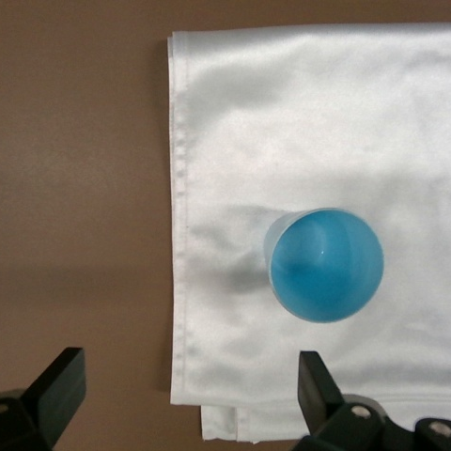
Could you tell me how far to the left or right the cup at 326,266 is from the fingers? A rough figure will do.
10cm right
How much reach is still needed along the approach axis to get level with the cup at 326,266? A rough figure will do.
~15cm
